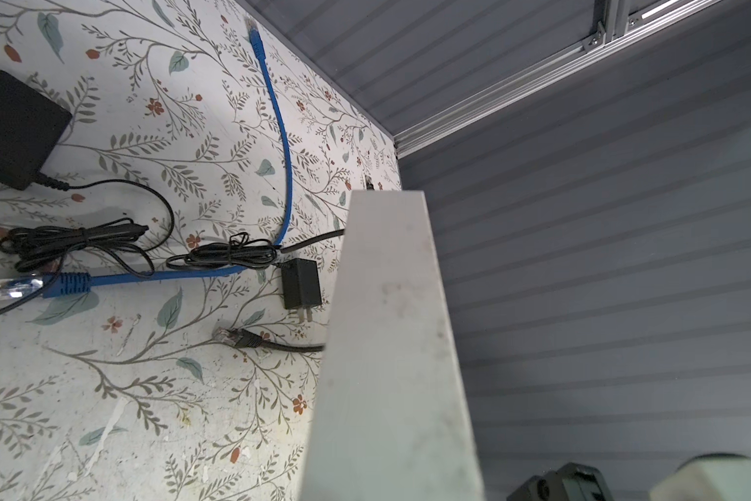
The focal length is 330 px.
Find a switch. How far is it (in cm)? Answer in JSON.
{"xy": [389, 378], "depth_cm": 5.2}
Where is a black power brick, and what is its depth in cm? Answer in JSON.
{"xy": [5, 128], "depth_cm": 18.1}
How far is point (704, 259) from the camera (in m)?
0.532
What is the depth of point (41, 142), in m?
0.193
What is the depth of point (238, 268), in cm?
31.9
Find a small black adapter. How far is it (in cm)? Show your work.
Pixel: (301, 283)
Edges: (297, 258), (303, 308)
Apparent span = sqrt((303 - 297)**2 + (308 - 258)**2) = 50 px
Real span ~ 5.1 cm
Distance = focal length * real span / apparent span = 330 * 5.1 / 50 = 33.7 cm
